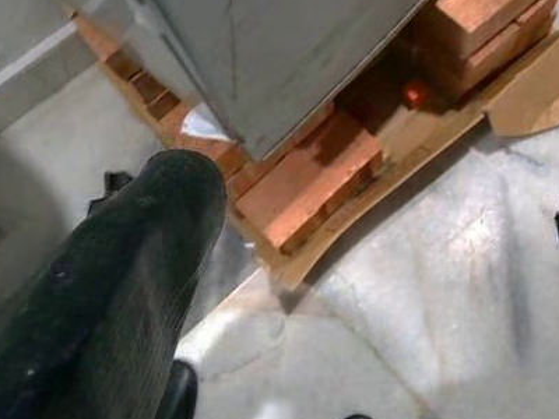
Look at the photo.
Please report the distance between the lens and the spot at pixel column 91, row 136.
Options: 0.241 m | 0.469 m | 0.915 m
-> 0.915 m
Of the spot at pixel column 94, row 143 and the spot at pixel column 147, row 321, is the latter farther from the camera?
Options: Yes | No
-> No
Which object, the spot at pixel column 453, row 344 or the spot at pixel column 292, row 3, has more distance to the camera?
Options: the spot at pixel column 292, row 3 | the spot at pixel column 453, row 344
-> the spot at pixel column 453, row 344
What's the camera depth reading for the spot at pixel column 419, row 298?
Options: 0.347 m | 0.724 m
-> 0.724 m
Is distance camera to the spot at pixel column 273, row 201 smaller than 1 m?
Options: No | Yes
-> Yes
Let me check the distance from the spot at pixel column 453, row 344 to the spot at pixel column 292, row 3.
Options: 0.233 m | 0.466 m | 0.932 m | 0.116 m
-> 0.466 m
